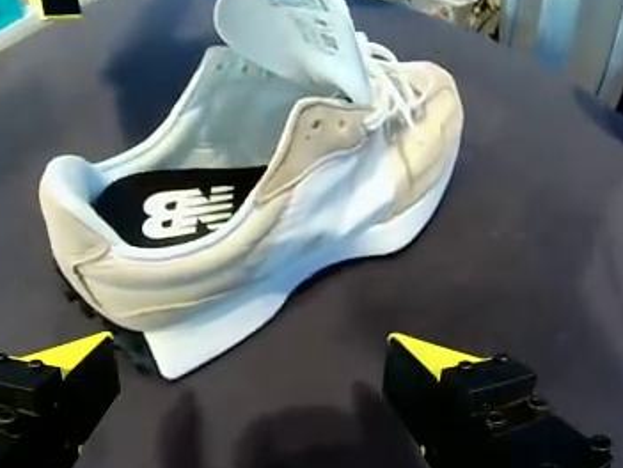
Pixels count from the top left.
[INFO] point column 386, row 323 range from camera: 0.21 m
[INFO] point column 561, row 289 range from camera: 0.21 m
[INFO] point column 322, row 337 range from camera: 0.20 m
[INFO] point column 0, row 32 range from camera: 0.93 m
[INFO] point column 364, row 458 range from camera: 0.16 m
